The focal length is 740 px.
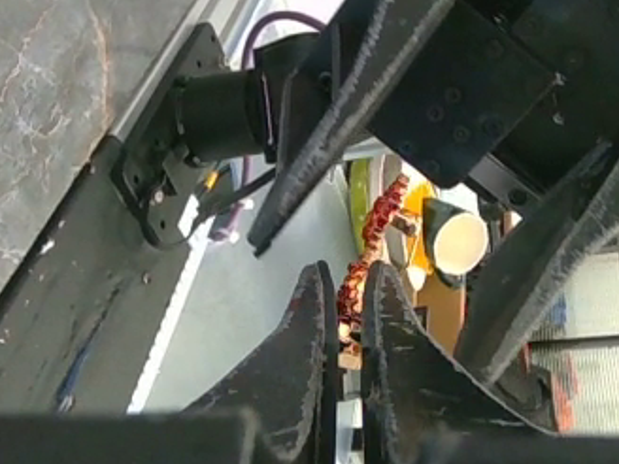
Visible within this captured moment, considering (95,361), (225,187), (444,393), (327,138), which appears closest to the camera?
(444,393)

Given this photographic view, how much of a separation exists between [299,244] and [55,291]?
0.38 m

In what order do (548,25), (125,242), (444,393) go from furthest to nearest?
(125,242) > (548,25) > (444,393)

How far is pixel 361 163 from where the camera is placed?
3.133ft

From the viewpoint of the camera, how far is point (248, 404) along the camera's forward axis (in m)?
0.08

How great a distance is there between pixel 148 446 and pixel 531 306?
0.14 m

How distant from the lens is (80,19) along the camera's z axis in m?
0.45

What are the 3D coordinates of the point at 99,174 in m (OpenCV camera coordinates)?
(-0.127, -0.035, 0.455)

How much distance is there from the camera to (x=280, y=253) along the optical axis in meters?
0.72

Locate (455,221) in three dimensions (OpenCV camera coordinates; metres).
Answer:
(0.188, -0.014, 0.939)

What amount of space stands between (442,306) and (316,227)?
45.4 centimetres

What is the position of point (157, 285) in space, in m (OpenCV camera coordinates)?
(-0.100, 0.035, 0.500)

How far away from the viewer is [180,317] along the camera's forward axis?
0.53 metres

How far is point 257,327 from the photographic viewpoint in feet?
2.12

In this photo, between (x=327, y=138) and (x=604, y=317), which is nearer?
(x=327, y=138)

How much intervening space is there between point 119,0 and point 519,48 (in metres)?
0.37

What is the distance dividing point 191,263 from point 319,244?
0.29 metres

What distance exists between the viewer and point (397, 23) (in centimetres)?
16.5

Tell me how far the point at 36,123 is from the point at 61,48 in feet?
0.18

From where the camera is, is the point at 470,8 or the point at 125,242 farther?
the point at 125,242

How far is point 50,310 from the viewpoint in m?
0.40

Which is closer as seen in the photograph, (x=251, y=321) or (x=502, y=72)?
(x=502, y=72)

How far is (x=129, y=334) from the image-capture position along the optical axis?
466 mm
